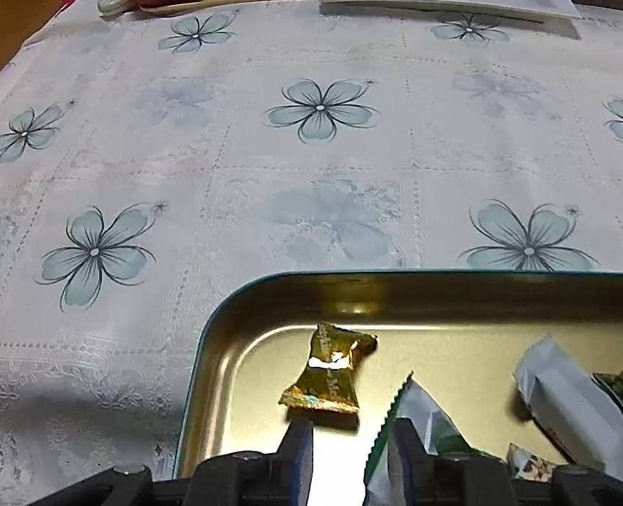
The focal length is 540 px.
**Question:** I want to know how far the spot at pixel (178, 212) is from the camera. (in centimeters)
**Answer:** approx. 32.6 cm

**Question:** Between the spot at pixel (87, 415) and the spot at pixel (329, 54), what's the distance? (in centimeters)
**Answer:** approx. 33.1 cm

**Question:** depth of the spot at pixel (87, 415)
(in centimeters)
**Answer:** approx. 26.1 cm

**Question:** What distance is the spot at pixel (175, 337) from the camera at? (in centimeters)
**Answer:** approx. 26.6 cm

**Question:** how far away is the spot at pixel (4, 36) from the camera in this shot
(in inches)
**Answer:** approx. 53.1 in

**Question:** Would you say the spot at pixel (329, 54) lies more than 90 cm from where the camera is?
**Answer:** no

